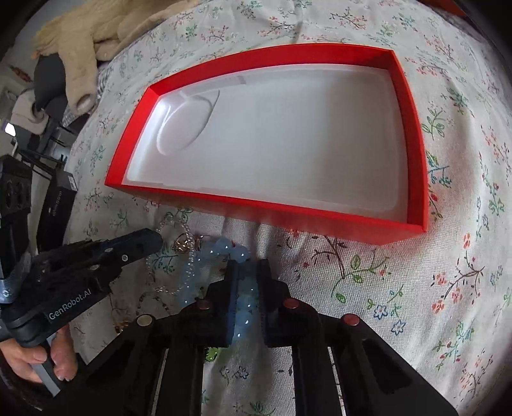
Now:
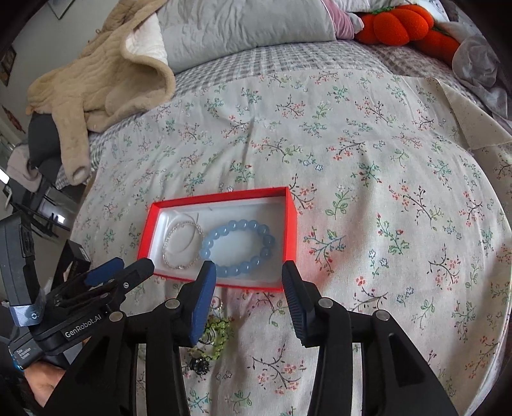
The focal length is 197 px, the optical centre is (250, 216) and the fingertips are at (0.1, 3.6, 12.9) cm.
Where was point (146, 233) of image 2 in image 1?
[131, 130]
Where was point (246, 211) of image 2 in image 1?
[312, 84]
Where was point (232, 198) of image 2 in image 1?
[286, 61]
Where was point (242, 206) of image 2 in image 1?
[305, 75]
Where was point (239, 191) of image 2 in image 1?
[301, 46]
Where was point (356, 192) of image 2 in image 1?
[451, 116]
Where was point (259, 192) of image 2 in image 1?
[339, 52]
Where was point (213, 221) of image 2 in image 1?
[246, 99]
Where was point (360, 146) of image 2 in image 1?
[443, 71]
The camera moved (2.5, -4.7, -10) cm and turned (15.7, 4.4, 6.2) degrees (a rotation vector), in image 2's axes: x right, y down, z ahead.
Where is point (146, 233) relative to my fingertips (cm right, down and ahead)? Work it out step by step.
In image 1: (131, 130)
Lens distortion: too large to triangulate
Depth ≈ 22.4 cm
Right of the camera ≈ -13.1 cm
Down from the camera ≈ 2.2 cm
Offset = (right, down, depth) − fingertips = (-13.1, 2.2, 22.4) − (0.1, 3.6, 12.9) = (-13.2, -1.4, 9.5) cm
Between the fingers? no
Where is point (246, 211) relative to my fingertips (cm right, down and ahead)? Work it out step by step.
In image 1: (312, 84)
Lens distortion: too large to triangulate
Depth ≈ 20.4 cm
Right of the camera = (x − centre x) × depth / focal length = (246 − 250) × 20.4 / 197 = -0.4 cm
Down from the camera = (y − centre y) × depth / focal length = (211 − 216) × 20.4 / 197 = -0.5 cm
Offset = (right, down, depth) − fingertips = (-0.4, -0.5, 20.4) − (0.1, 3.6, 12.9) = (-0.5, -4.1, 7.5) cm
Between the fingers? no
